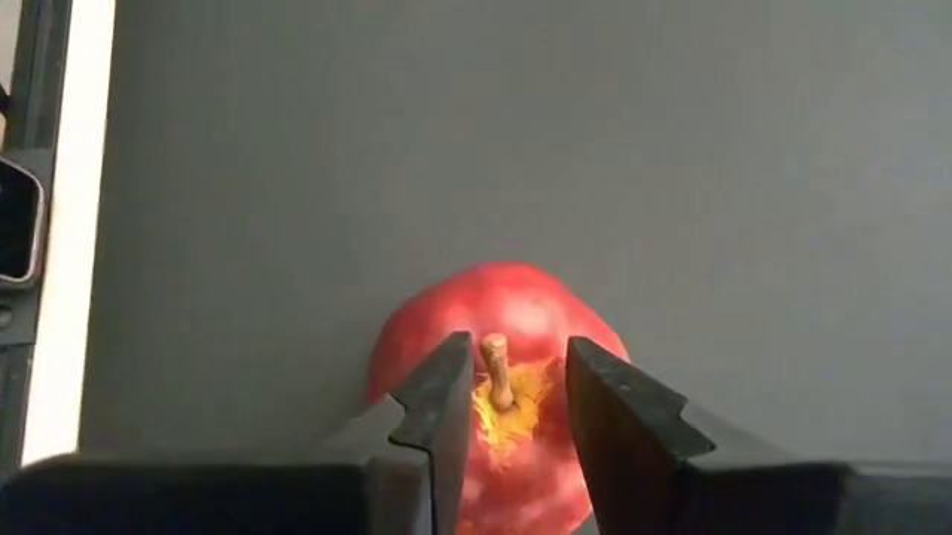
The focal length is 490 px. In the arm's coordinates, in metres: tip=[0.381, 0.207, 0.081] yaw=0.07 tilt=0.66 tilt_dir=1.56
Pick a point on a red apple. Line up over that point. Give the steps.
Red apple: pixel (503, 302)
Where the gripper would land: (526, 351)
Offset right in the picture ≈ -0.005 m
Offset up in the picture ≈ 0.011 m
Picture right, in the arm's axes = (cos(yaw), sin(yaw)) = (cos(0.07), sin(0.07)) = (0.998, 0.070)
Picture up, in the arm's axes = (-sin(yaw), cos(yaw)) = (-0.070, 0.998)
Move = offset right × picture right + offset up × picture up = -0.005 × (0.998, 0.070) + 0.011 × (-0.070, 0.998) = (-0.006, 0.011) m
Target = tip + move = (0.381, 0.207) + (-0.006, 0.011) = (0.375, 0.218) m
Length of the move = √((-0.006)² + 0.011²) = 0.013 m
Already lined up (within 0.02 m)? 0.013 < 0.02, so yes
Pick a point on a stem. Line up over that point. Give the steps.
Stem: pixel (494, 348)
Where the gripper would land: (526, 351)
Offset right in the picture ≈ -0.008 m
Offset up in the picture ≈ 0.000 m
Picture right, in the arm's axes = (cos(yaw), sin(yaw)) = (cos(0.07), sin(0.07)) = (0.998, 0.070)
Picture up, in the arm's axes = (-sin(yaw), cos(yaw)) = (-0.070, 0.998)
Move = offset right × picture right + offset up × picture up = -0.008 × (0.998, 0.070) + 0.000 × (-0.070, 0.998) = (-0.008, -0.001) m
Target = tip + move = (0.381, 0.207) + (-0.008, -0.001) = (0.373, 0.206) m
Length of the move = √((-0.008)² + (-0.001)²) = 0.008 m
Already lined up (within 0.02 m)? 0.008 < 0.02, so yes
